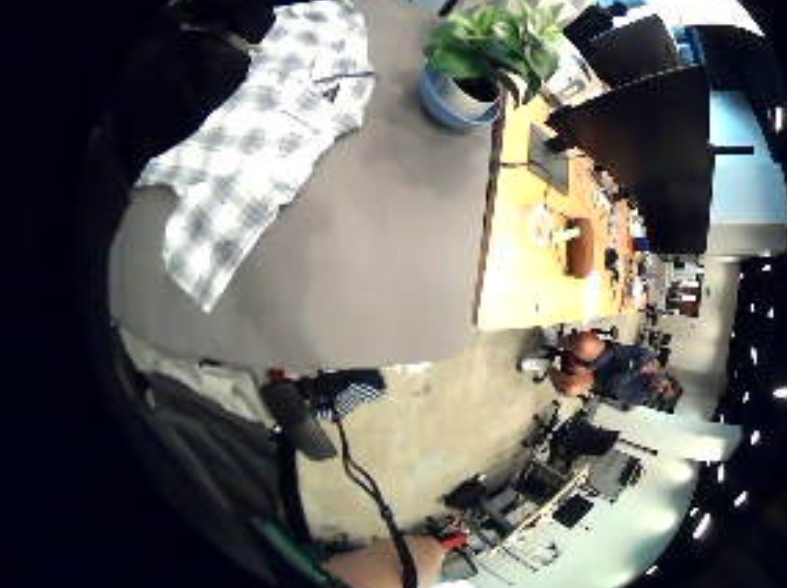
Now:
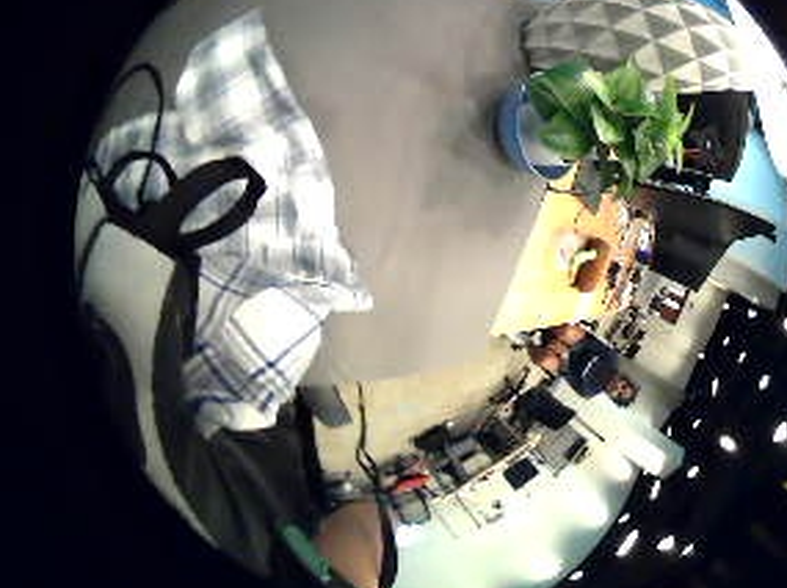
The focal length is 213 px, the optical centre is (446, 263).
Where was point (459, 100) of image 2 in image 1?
[386, 86]
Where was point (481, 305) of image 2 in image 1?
[448, 273]
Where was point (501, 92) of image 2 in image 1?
[424, 79]
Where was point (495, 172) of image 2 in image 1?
[430, 136]
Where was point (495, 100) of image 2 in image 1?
[420, 84]
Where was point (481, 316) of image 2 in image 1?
[452, 288]
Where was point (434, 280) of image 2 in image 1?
[381, 236]
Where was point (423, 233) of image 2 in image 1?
[363, 187]
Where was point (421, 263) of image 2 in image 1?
[363, 217]
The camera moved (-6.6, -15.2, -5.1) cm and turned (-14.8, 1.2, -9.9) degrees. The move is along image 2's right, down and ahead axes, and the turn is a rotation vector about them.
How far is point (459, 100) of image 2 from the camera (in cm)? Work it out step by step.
Match in image 1: (386, 86)
Lens distortion: too large to triangulate
Estimated depth ~ 24.7 cm
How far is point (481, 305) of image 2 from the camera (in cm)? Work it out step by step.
Match in image 1: (448, 273)
Lens distortion: small
With the camera's turn undone = (448, 273) rotated by (14.8, -1.2, 9.9) degrees = (447, 217)
Parallax in y = 217 - 305 = -88 px
Pixels from centre = 217 - 263 = -46 px
Depth = (focal length * move down - pixels from centre * move ahead) / parallax = (213 * (-15.2) - (-46) * (-5.1)) / (-88) = (-3237.6 - 234.6) / (-88) = -3472.2 / (-88) = 39.5 cm
